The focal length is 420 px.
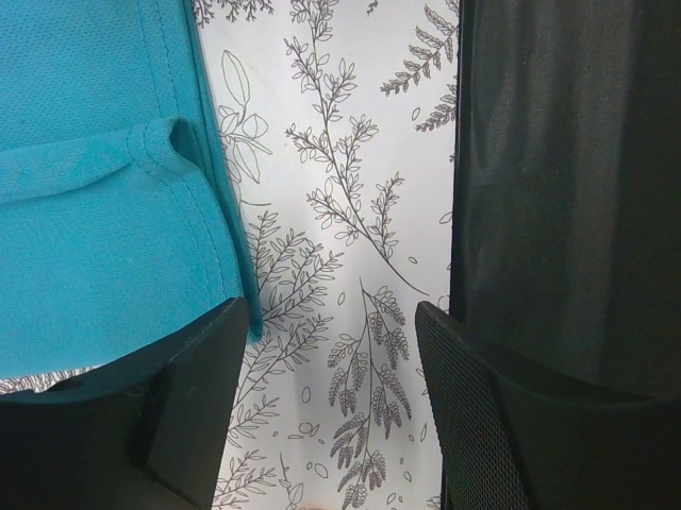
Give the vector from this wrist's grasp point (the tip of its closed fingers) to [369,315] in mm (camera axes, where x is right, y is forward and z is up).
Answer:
(17, 28, -6)

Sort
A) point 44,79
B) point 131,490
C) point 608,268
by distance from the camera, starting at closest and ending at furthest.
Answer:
point 131,490
point 44,79
point 608,268

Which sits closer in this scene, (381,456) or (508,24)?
(508,24)

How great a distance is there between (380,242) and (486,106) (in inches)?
2.64

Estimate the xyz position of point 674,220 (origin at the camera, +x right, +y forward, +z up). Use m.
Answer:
(0.142, 0.171, 0.016)

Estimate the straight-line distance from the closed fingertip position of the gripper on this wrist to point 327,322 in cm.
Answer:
3.0

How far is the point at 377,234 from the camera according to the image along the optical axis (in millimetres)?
171

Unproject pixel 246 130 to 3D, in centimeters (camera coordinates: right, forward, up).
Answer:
(-3.3, 16.2, 5.0)

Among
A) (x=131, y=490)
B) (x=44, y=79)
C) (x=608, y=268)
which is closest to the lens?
(x=131, y=490)

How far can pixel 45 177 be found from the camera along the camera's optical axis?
6.12 inches

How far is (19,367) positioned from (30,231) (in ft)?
0.20

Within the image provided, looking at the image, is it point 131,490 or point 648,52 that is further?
point 648,52

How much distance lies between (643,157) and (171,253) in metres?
0.19

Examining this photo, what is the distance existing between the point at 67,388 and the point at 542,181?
17.1cm

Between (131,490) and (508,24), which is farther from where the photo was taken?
(508,24)

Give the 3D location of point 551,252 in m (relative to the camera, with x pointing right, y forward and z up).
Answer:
(0.092, 0.173, 0.003)

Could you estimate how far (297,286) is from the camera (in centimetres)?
17.5

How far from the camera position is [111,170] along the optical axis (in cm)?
15.3

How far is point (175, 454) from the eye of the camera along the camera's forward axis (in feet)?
0.28

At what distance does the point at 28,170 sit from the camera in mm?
155

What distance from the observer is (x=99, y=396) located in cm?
6.2

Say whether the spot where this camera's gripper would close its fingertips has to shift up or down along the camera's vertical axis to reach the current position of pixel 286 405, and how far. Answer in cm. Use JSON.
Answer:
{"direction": "down", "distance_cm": 4.7}

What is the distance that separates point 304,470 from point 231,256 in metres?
0.11

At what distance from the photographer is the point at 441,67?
15.8 centimetres

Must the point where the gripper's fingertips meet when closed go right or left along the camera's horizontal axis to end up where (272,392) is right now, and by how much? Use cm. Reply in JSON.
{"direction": "left", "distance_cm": 2.5}

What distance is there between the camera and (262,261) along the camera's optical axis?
0.566 ft

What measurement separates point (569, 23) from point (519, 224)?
7.7 cm
